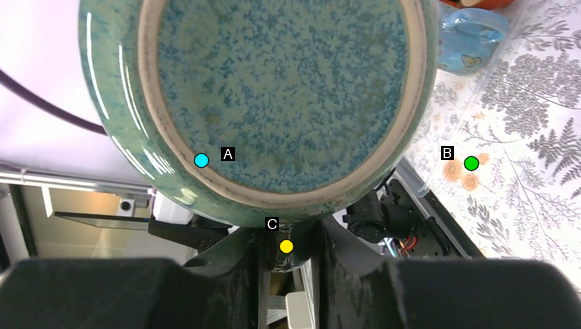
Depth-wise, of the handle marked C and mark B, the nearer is the handle marked C.
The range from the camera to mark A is 87 mm.
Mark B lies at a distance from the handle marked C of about 439 mm.
